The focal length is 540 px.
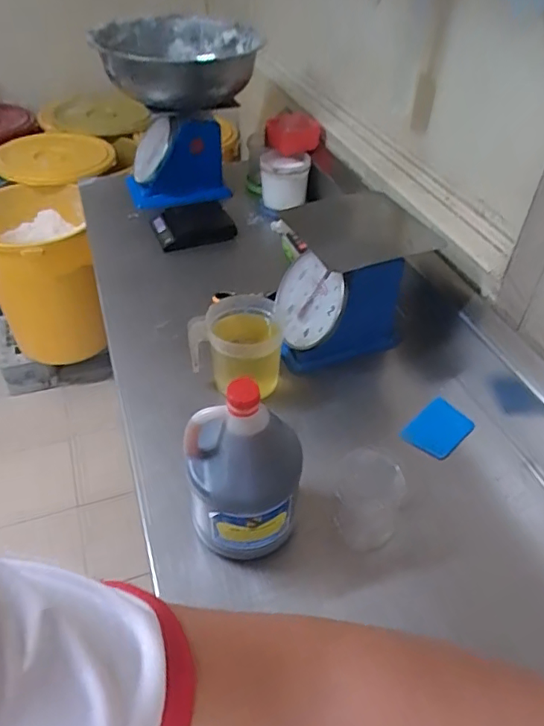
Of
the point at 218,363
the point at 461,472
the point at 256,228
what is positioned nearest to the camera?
the point at 461,472

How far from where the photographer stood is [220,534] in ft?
2.388

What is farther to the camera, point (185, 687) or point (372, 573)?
point (372, 573)

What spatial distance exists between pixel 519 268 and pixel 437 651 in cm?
76.5

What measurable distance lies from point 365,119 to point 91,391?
4.617 ft

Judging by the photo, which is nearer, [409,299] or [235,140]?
[409,299]

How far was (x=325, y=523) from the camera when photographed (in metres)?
0.793

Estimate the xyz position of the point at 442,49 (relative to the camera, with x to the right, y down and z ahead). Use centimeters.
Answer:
(34.8, -64.1, 110.9)

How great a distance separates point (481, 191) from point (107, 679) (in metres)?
1.074

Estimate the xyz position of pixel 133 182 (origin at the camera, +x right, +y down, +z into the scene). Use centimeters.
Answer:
(-38.9, -50.9, 152.8)

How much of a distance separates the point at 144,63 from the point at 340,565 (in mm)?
1335

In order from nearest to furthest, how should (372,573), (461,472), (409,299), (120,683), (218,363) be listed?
(120,683) → (372,573) → (461,472) → (218,363) → (409,299)

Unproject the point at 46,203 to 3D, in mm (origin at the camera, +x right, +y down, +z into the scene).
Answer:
(-789, -557, 1898)

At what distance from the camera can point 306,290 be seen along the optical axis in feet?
3.542

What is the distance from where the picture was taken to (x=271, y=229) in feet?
4.676

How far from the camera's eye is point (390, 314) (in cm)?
106.6

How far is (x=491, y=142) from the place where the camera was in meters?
1.031

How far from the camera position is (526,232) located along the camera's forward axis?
88.5cm

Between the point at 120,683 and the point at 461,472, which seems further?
the point at 461,472

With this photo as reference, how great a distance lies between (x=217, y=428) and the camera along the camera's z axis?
697 mm

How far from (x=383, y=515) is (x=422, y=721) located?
0.488 m

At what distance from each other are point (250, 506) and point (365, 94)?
1174 mm

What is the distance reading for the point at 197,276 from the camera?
4.800 ft
